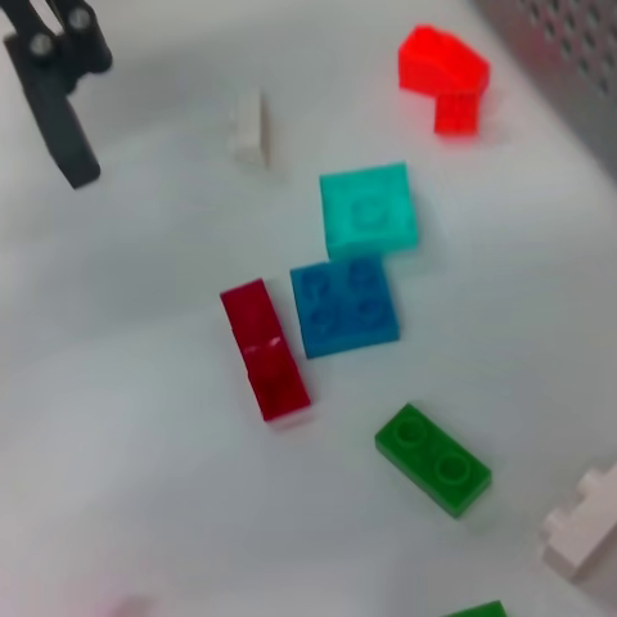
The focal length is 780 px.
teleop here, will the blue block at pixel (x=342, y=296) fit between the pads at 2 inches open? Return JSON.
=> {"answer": true}
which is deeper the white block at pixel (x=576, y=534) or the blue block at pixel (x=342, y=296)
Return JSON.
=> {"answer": "blue block"}
